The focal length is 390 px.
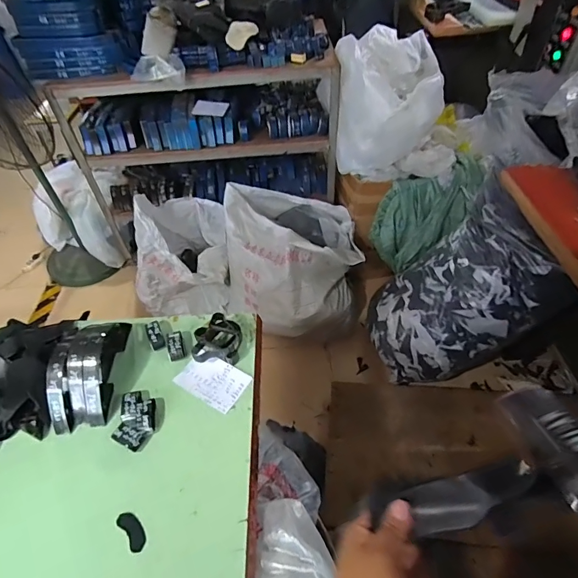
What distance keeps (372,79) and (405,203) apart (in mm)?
496

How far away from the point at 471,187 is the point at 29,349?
5.091 feet

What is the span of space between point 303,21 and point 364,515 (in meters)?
1.659

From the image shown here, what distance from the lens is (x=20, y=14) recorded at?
4.205ft

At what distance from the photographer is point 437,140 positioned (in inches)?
61.23

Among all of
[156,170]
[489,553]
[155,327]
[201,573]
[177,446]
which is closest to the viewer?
[201,573]

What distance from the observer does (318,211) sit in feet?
5.609

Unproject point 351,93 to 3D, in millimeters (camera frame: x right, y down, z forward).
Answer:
(214, -669, 1321)

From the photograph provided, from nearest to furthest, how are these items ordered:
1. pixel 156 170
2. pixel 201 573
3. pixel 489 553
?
pixel 201 573 < pixel 489 553 < pixel 156 170

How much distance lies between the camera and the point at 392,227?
1606 millimetres

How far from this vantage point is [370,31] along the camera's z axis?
141.5cm

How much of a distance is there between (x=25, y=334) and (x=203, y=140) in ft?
3.253

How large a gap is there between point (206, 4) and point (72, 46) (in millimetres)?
505

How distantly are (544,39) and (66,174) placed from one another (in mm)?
2153

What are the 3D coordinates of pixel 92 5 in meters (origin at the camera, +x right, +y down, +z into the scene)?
(-0.652, -0.938, 1.277)

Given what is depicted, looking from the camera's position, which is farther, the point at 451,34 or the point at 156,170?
the point at 156,170

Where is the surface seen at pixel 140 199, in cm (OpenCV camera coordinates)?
(-57.7, -34.9, 149.8)

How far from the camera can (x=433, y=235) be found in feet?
5.294

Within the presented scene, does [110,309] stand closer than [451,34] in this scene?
No

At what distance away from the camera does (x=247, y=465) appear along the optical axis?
746mm

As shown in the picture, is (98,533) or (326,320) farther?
(326,320)

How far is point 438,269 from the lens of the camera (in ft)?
4.681

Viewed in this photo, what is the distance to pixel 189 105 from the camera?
151.6cm
